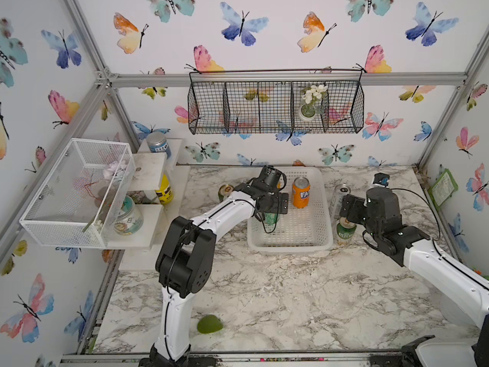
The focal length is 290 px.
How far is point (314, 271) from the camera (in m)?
0.938
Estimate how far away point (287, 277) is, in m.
0.925
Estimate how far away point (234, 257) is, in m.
0.968
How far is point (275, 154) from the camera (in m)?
1.209
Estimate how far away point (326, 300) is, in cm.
87.6
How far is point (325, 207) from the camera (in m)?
0.976
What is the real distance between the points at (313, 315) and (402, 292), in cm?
28.9
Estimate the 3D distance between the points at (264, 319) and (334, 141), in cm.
71.0
